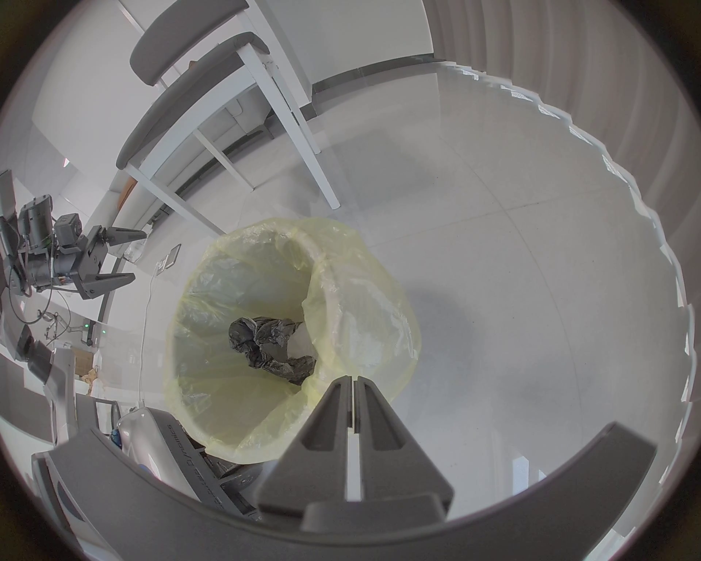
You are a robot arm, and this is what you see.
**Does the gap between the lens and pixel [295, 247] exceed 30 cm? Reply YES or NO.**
NO

